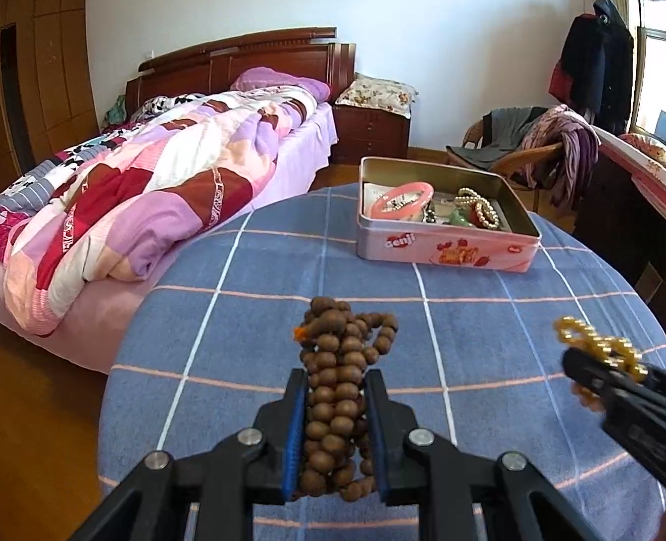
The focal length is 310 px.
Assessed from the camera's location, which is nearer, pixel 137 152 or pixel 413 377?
pixel 413 377

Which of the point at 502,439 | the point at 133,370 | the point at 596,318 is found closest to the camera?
the point at 502,439

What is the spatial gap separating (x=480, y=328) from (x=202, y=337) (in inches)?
8.93

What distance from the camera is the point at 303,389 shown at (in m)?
0.10

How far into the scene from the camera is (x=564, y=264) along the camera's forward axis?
0.997 feet

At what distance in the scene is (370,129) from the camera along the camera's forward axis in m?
1.96

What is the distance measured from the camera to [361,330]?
12.2 centimetres

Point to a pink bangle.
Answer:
(407, 199)

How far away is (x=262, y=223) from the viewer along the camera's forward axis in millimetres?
339

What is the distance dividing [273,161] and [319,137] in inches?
30.64

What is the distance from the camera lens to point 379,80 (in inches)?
75.69

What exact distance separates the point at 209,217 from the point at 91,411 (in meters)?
0.78

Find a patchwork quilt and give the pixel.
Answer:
(142, 194)

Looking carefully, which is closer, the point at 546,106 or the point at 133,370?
the point at 133,370

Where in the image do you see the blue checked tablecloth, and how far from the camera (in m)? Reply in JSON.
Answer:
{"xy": [470, 280], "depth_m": 0.286}

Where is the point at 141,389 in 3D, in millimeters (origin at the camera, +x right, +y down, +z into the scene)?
(-138, 82, 178)

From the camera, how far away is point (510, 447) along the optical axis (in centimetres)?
15.3

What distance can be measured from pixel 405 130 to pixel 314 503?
2.15 metres

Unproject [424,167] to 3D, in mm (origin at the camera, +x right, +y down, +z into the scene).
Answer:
(121, -140, 385)

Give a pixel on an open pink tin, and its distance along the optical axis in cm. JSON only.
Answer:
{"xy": [445, 247], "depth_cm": 28.9}

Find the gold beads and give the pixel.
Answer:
(601, 348)

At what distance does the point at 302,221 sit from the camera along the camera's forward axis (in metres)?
0.35
